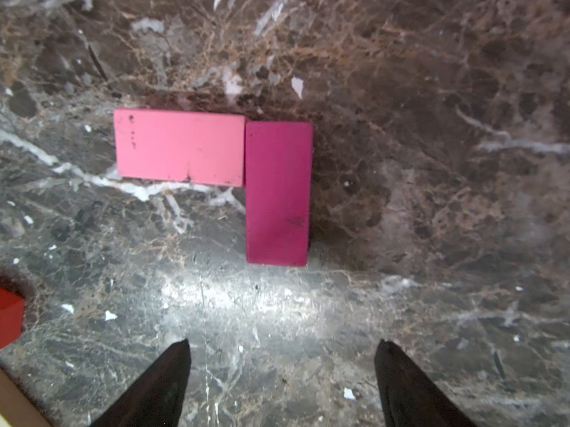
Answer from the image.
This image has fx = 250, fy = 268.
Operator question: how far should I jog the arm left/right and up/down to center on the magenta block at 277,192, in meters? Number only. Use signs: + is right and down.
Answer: [-0.002, -0.047]
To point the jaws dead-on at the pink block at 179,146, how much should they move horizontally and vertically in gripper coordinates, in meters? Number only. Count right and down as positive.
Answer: [-0.046, -0.063]
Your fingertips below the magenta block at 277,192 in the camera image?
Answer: yes
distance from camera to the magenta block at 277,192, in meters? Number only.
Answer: 0.109
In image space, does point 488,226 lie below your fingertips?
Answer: no
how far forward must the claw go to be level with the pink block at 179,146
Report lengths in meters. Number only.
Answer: 0.048
